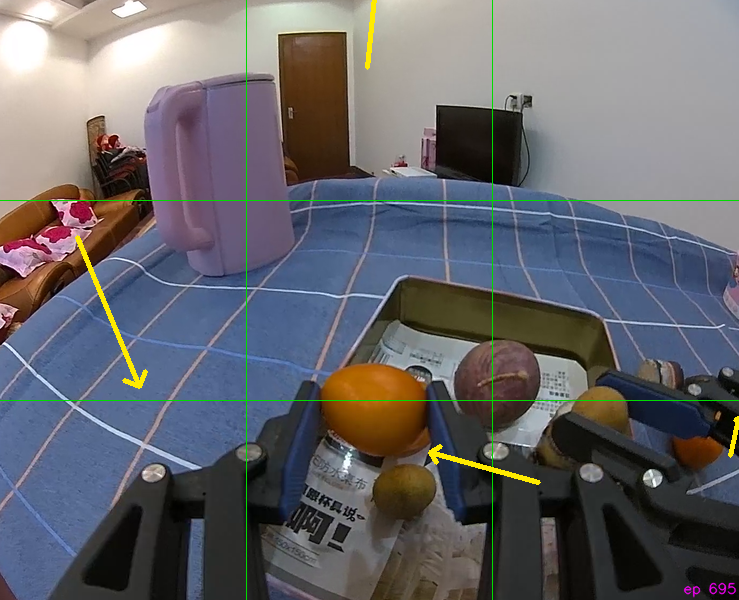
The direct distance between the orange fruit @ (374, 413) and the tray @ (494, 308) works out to 5.6 in.
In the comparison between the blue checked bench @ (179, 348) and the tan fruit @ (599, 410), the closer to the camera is the tan fruit.
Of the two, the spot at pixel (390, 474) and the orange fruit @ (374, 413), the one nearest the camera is the orange fruit @ (374, 413).
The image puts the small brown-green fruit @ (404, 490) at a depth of 4.7 in.
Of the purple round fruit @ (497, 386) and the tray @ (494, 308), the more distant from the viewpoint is the tray.
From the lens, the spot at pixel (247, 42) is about 112.3 in away.
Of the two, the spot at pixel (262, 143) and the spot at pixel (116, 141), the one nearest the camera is the spot at pixel (262, 143).
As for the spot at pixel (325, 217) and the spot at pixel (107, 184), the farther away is the spot at pixel (107, 184).
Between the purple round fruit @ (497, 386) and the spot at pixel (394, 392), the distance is 2.7 in.
